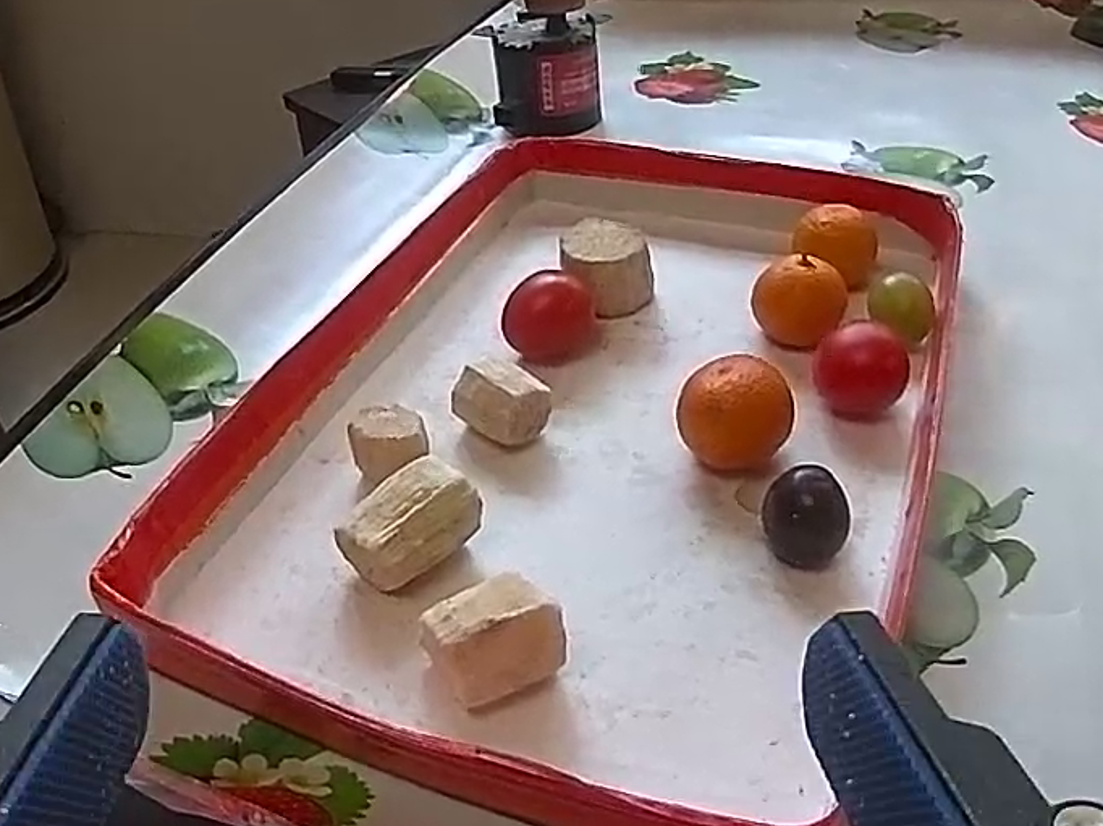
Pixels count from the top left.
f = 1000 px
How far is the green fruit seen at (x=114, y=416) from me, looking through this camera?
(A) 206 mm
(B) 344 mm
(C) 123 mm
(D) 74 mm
B
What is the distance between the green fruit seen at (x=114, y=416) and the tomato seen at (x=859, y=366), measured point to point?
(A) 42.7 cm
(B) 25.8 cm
B
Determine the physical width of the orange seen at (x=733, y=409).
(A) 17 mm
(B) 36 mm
B
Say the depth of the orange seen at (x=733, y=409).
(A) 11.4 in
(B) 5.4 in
A
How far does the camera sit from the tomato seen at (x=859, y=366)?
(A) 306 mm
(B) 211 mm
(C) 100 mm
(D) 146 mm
A
